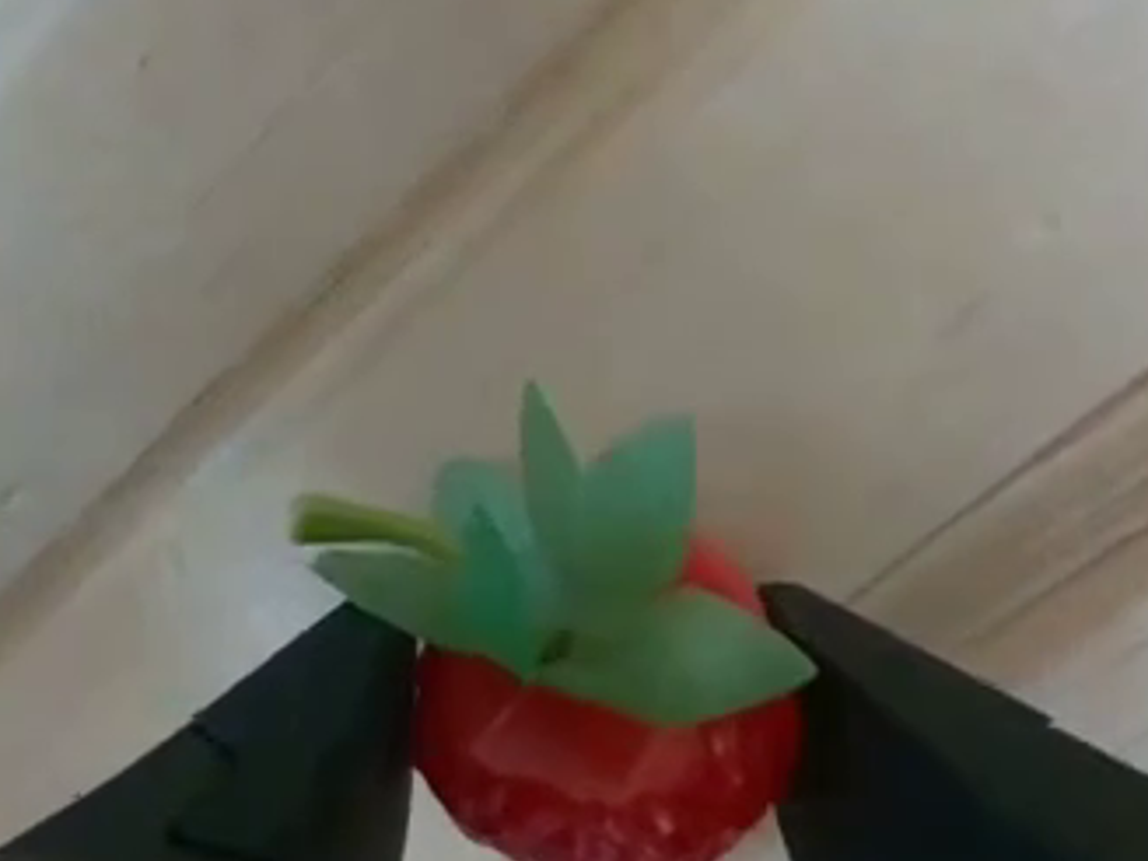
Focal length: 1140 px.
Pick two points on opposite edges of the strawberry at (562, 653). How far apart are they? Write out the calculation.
True size ≈ 3.0 cm
Endpoints: (413, 731), (733, 566)
Apparent size = sqrt((733 - 413)^2 + (731 - 566)^2) = 360 px
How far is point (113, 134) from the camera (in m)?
0.096
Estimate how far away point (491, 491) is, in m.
0.100
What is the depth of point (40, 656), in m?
0.114
